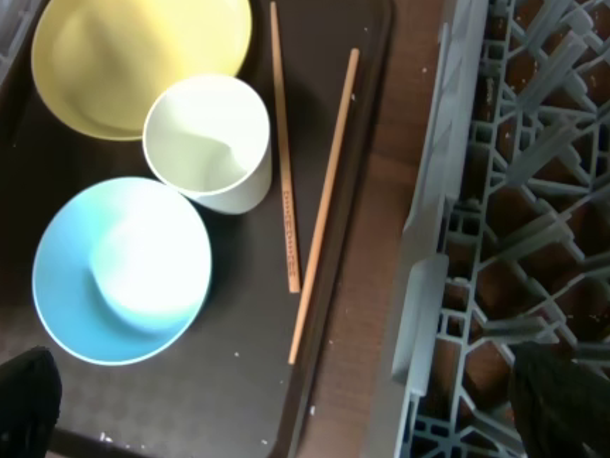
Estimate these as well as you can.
Query: The spot at pixel (473, 303) vs the spot at pixel (346, 130), which is nearer the lens?
Result: The spot at pixel (473, 303)
Query: what depth is the spot at pixel (365, 320) at
Result: 12.5 inches
Query: Measured from the camera, is the spot at pixel (236, 13) farther than the spot at pixel (48, 417)? (Y/N)
Result: Y
Query: What's the distance from my viewpoint to the spot at pixel (244, 349)?
Result: 12.3 inches
Query: I want to know how far the spot at pixel (95, 205) is from the camera.
Result: 12.0 inches
Query: Measure how far the spot at pixel (244, 349) and the spot at pixel (473, 303) are from each other.
Result: 6.0 inches
Query: Work out how far the spot at pixel (95, 205) is from the spot at pixel (346, 130).
Result: 7.4 inches
